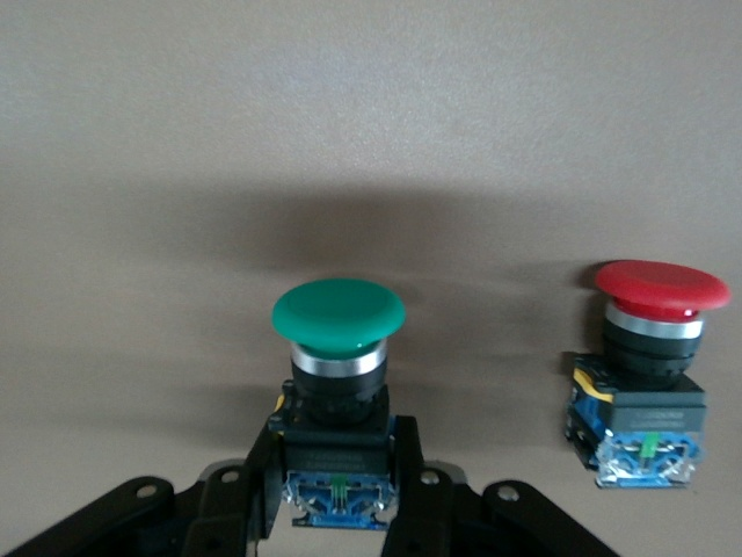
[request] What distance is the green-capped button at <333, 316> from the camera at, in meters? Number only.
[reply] 0.128
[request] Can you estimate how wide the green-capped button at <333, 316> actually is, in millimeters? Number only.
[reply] 38
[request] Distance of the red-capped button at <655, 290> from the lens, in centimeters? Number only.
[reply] 14.6
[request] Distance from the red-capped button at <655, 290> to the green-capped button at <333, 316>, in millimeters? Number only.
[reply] 106
